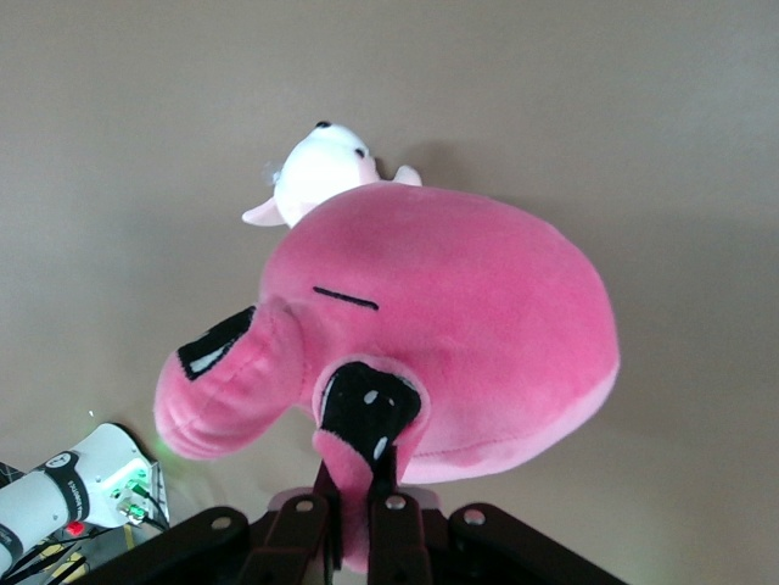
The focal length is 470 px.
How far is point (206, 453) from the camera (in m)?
0.147
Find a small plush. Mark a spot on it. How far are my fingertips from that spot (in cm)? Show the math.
Where the fingertips would meet: at (361, 466), depth ≈ 16.4 cm
Small plush: at (431, 322), depth ≈ 16.2 cm
Forward = object depth − fingertip depth = 16.2 − 16.4 = -0.2 cm
Right of the fingertips ≈ 2.4 cm
Down from the fingertips ≈ -5.0 cm
Total distance = √(forward² + right² + down²) = √((-0.2)² + 2.4² + (-5.0)²) = 5.5 cm
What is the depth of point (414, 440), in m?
0.138
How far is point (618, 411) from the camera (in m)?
0.535
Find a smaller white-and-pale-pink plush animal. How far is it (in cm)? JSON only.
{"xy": [331, 163], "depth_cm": 42.8}
